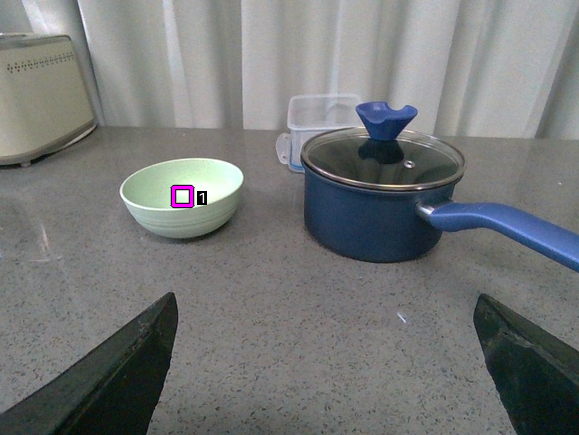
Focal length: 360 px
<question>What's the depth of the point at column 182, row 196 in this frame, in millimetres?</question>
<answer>Its depth is about 454 mm.</answer>
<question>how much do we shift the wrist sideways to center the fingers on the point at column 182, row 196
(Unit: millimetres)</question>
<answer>Something like 145 mm left.</answer>
